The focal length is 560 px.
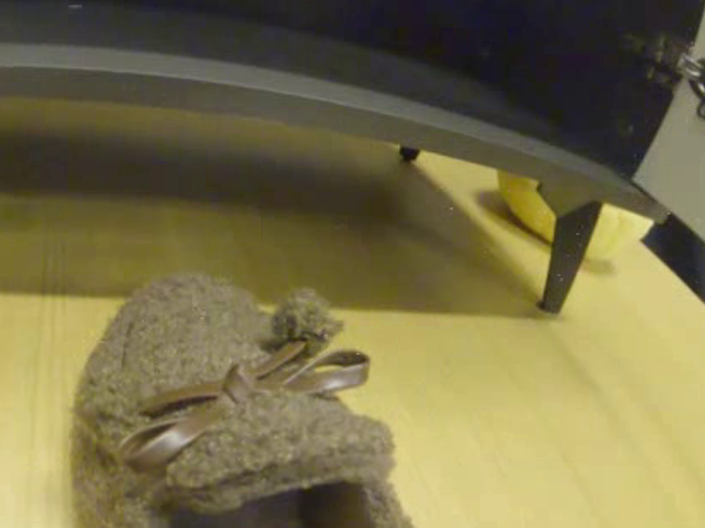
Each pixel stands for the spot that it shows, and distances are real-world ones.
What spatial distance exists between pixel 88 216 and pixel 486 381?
10.18 inches

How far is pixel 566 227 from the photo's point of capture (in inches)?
14.92

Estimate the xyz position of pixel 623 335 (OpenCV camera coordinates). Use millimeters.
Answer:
(245, 59, 441)

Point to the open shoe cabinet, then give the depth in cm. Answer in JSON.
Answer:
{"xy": [220, 67], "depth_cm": 21.7}

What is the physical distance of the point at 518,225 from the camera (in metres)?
0.544

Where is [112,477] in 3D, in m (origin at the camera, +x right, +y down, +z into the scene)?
(-0.063, 0.067, 0.129)

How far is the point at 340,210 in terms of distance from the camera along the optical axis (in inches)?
16.49

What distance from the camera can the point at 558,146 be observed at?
33.3cm

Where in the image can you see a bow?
(237,384)

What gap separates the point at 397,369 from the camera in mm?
285

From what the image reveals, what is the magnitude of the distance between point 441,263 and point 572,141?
0.148 m

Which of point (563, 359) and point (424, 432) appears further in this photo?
point (563, 359)

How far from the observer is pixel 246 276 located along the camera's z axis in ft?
0.991

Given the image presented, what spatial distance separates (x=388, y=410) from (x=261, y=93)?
0.560 ft

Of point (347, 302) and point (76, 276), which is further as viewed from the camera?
point (347, 302)

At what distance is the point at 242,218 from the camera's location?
0.357 metres

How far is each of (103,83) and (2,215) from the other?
15.4 cm

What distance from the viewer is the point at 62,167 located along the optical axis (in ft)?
1.111

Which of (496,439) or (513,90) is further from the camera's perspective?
(513,90)
